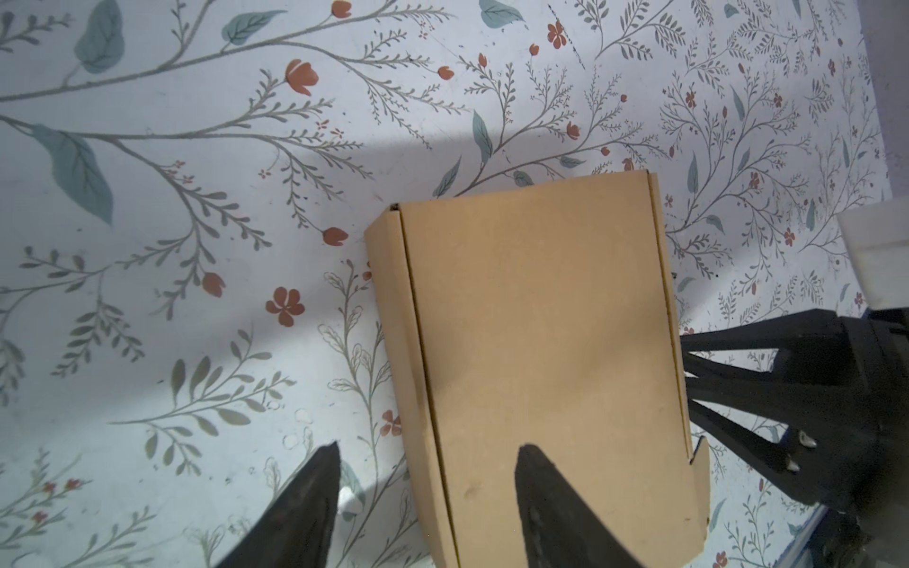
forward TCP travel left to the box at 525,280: 61 mm.
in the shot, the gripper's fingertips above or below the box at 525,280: Below.
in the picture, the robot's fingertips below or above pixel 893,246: Below.
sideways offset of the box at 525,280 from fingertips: Right by 40 mm.
